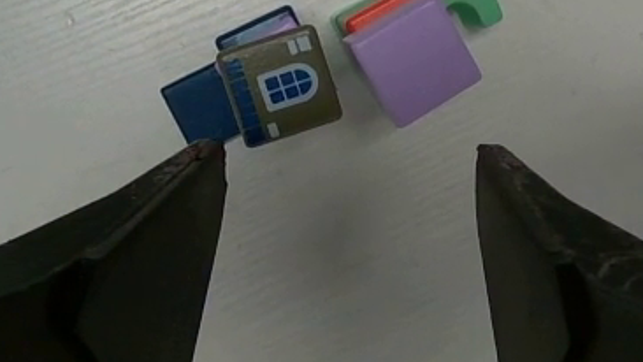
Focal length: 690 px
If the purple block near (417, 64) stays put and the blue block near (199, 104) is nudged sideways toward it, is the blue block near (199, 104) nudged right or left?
Right.
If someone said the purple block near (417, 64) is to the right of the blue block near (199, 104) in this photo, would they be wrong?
No.
